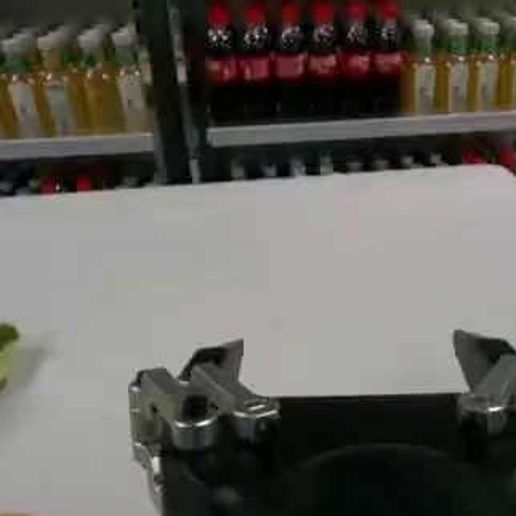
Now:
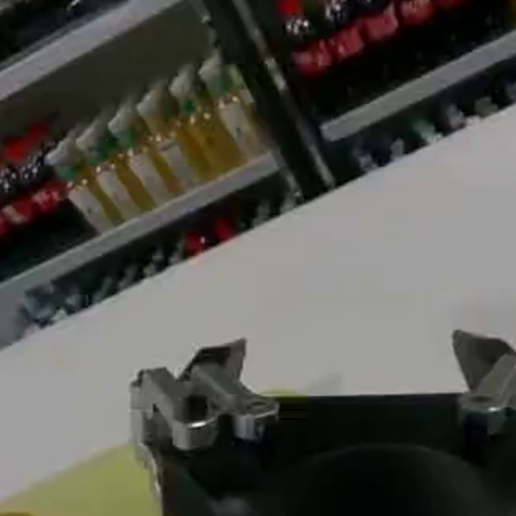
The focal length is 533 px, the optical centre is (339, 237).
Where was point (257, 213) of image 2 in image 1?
[122, 181]
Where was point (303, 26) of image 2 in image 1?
[222, 38]
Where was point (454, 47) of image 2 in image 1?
[342, 110]
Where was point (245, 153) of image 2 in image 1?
[129, 124]
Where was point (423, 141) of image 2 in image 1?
[295, 175]
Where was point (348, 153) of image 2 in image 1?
[227, 160]
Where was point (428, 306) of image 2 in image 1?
[204, 291]
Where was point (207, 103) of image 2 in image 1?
[109, 65]
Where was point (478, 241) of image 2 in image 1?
[263, 259]
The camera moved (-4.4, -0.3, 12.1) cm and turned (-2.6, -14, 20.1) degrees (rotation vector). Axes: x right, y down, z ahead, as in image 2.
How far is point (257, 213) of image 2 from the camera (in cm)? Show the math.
Same point in image 1: (122, 181)
Lens distortion: small
Without the rotation = (122, 181) rotated by (2.6, 14, -20.1) degrees = (250, 213)
Shift in x = 250 - 257 = -7 px, too small to triangulate
Depth by eye ≈ 125.9 cm
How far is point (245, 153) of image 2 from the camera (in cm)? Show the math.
Same point in image 1: (129, 124)
Lens distortion: small
Without the rotation = (129, 124) rotated by (2.6, 14, -20.1) degrees = (238, 160)
Shift in x = 238 - 245 = -7 px, too small to triangulate
Depth by eye ≈ 107.2 cm
